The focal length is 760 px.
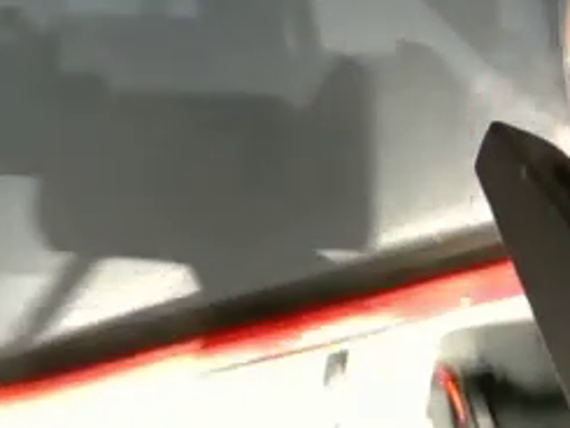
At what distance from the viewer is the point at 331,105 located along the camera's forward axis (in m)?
0.180

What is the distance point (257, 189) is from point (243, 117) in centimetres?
1.7

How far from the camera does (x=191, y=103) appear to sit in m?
0.179

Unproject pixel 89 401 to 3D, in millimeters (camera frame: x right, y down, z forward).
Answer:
(-49, 47, 189)

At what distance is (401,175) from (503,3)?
0.142ft

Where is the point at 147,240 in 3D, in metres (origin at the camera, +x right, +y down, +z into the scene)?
(-0.034, 0.007, 0.183)

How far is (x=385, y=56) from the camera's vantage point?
179mm

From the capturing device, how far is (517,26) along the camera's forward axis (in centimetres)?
17.9

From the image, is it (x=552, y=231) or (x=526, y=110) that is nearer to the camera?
(x=552, y=231)

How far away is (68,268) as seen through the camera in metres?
0.181

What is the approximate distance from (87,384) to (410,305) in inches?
3.17

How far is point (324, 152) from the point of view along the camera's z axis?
0.182 metres

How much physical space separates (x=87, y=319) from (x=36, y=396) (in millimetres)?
23

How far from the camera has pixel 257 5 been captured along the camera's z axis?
0.176 m

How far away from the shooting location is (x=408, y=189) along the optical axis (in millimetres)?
184

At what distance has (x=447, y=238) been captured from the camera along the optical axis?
188 millimetres

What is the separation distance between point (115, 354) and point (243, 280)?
0.123ft

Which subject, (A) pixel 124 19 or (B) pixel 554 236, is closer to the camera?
(B) pixel 554 236

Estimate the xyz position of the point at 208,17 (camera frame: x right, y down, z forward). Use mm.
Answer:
(-18, -45, 176)

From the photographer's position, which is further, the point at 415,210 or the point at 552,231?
the point at 415,210

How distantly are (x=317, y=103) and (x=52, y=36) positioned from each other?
6.4 centimetres
